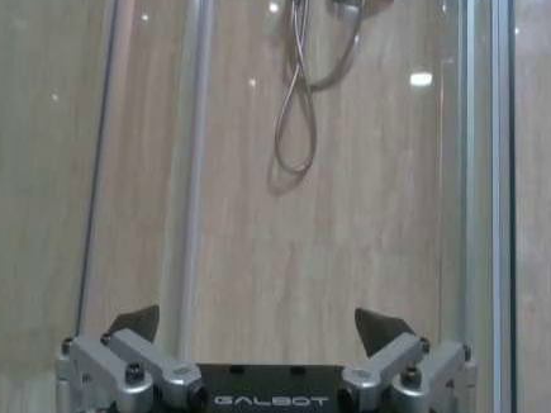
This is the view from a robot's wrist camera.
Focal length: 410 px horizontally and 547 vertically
Prompt: i need the depth for the shower @ column 300, row 36
[mm] Digits only.
Response: 1264

Prompt: Is it more than 3000 millimeters from the camera to pixel column 226, row 314?
Response: no

Prompt: How far off is pixel column 412, row 70 from whoever took this picture? [mm] Digits only.
Response: 1182

Prompt: Distance of the shower @ column 300, row 36 relative to pixel column 412, row 70? [mm] Digits only.
Response: 335

Prompt: Is the camera closer to pixel column 105, row 53 than to pixel column 250, row 53?
Response: yes

Prompt: I want the one farther from the camera, pixel column 542, row 381 or pixel column 402, row 107.
Response: pixel column 402, row 107

